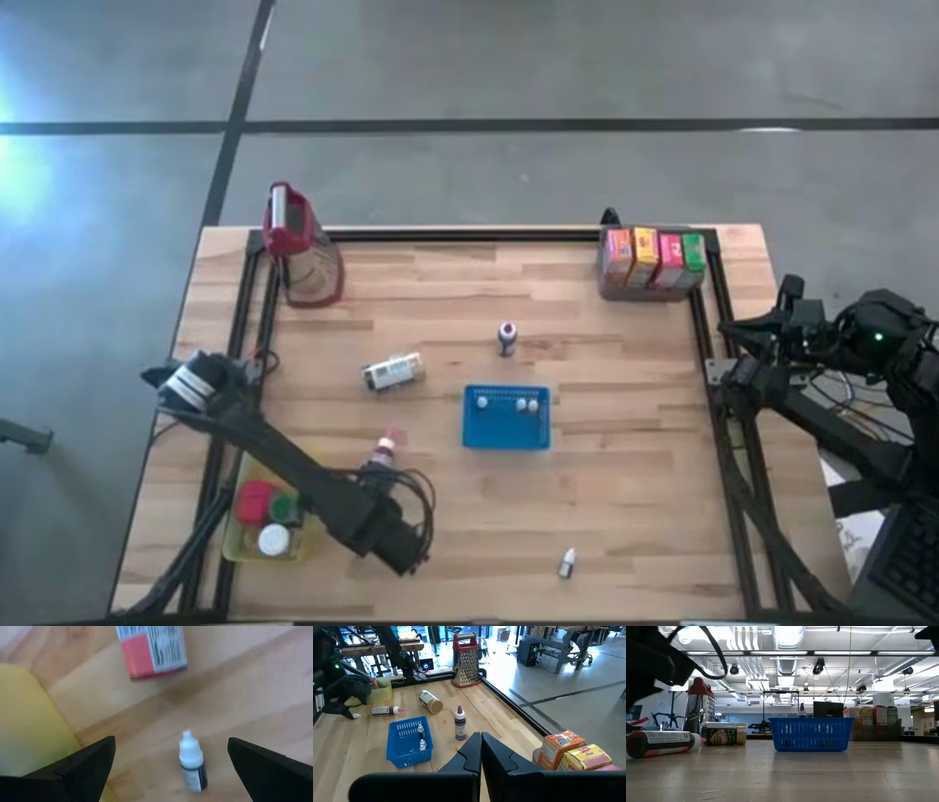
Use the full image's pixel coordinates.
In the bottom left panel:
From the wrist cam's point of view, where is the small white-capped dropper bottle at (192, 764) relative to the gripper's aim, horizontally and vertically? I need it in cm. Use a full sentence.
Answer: In the wrist camera view, aligning the jaws with the small white-capped dropper bottle at (192, 764) takes a move of 1.5 centimetres right and 1.9 centimetres down.
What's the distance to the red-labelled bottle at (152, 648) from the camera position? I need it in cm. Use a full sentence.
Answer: The red-labelled bottle at (152, 648) appears at a camera distance of 7.5 centimetres.
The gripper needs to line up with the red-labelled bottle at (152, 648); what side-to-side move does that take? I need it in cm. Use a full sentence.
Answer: The sideways correction needed to align the end effector with the red-labelled bottle at (152, 648) is 1.2 centimetres left.
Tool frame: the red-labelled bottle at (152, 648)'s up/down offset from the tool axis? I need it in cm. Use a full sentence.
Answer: In the tool frame, the up-or-down offset from the tool line to the red-labelled bottle at (152, 648) is 6.0 centimetres up.
